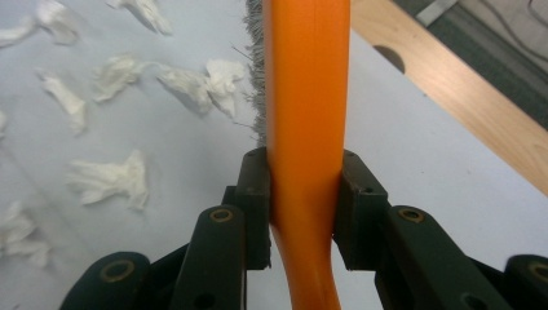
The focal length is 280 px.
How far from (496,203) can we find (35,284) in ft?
1.187

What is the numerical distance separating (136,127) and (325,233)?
0.182m

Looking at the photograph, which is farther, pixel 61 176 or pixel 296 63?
pixel 61 176

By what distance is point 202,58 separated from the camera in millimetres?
246

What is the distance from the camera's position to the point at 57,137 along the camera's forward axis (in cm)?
20.3

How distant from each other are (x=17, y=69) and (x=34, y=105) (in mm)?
35

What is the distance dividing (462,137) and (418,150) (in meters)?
0.055

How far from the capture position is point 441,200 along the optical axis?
0.799ft

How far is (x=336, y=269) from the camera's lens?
0.209 metres

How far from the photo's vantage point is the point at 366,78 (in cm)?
27.3

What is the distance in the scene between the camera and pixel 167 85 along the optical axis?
0.752 ft

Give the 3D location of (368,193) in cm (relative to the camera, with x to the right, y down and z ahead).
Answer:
(2.5, 1.0, 7.4)

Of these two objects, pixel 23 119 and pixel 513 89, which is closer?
pixel 23 119

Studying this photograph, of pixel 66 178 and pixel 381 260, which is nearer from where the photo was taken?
pixel 381 260

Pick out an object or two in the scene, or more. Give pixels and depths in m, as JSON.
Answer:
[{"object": "orange handle", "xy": [306, 129], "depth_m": 0.080}]

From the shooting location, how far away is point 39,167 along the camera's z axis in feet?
0.639

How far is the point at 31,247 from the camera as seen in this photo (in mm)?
178

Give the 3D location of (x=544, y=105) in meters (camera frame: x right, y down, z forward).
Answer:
(1.237, -0.225, 1.275)
